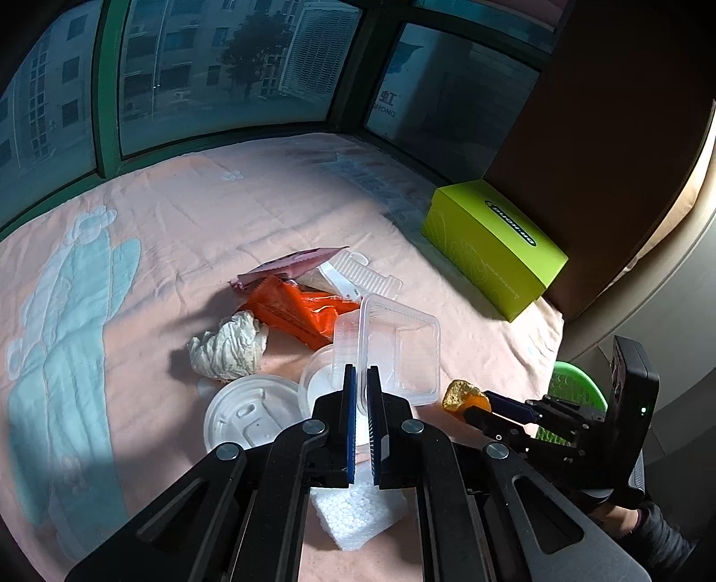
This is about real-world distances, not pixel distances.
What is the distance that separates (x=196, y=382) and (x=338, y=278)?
0.496 feet

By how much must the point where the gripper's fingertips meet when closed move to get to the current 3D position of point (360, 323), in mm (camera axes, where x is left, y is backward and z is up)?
(-1, -5, 26)

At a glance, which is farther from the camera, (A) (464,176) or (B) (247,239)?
(A) (464,176)

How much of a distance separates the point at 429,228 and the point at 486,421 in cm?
30.8

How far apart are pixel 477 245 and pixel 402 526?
0.345m

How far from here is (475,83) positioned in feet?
1.695

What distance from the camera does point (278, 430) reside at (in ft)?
0.621

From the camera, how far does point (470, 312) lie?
34.4 cm

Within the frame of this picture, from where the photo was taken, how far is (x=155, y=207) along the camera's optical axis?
0.994 ft

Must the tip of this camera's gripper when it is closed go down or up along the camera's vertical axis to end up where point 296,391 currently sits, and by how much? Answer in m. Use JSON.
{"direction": "down", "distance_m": 0.033}

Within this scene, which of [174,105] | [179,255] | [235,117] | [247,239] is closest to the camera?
[179,255]

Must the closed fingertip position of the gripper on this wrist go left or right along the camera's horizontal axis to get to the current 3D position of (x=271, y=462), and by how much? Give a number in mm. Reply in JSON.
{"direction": "left", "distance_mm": 22}

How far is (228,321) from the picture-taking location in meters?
0.203

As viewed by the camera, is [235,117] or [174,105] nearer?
[174,105]

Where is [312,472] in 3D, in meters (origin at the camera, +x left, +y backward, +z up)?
(0.012, -0.065, -0.046)

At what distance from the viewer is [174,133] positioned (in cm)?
39.5

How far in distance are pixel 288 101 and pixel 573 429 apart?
799 mm

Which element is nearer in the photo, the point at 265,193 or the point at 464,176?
the point at 265,193

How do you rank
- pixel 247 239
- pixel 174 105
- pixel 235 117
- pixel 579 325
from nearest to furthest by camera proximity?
pixel 247 239
pixel 174 105
pixel 235 117
pixel 579 325

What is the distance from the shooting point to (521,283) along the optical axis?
315 mm

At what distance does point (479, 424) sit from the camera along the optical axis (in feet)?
0.639

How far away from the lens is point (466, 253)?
14.74 inches

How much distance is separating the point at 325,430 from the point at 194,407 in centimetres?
17.0

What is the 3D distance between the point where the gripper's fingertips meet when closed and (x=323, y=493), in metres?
0.098

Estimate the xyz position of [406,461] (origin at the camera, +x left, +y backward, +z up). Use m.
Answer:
(-0.014, -0.069, -0.045)

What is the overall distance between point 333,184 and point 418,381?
0.393 meters

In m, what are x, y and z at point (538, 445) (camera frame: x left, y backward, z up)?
(-0.128, -0.145, -0.099)
